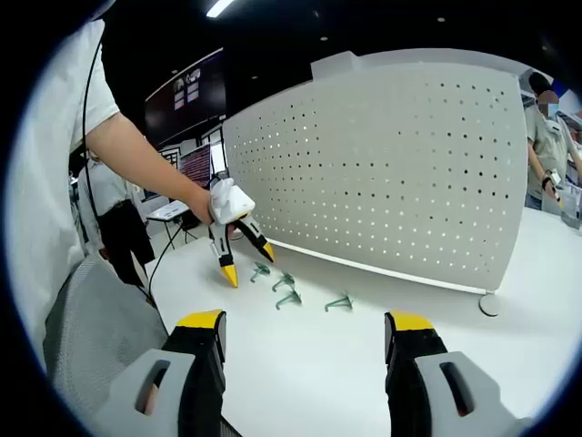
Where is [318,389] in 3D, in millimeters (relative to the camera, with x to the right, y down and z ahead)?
(19, 186, 156)

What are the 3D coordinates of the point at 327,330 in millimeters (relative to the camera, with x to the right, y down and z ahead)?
(37, 151, 243)

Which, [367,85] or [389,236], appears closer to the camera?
[367,85]

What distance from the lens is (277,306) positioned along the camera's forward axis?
299mm

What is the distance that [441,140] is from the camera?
20.4 cm

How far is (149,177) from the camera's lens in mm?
258

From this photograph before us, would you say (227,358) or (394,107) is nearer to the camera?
(227,358)

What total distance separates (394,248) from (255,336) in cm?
27.1

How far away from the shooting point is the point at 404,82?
0.655 feet

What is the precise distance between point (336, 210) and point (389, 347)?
0.307 m

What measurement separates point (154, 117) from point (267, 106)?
796 millimetres

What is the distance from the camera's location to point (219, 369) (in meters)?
0.069

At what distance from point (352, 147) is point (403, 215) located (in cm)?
14.1

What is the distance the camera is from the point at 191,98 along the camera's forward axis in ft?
1.951

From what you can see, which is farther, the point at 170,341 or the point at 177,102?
the point at 177,102

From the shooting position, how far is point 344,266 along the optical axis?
391 millimetres

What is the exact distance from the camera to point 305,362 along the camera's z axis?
0.195 meters

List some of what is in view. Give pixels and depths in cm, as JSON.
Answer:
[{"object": "white perforated pegboard panel", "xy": [391, 172], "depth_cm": 27.4}]
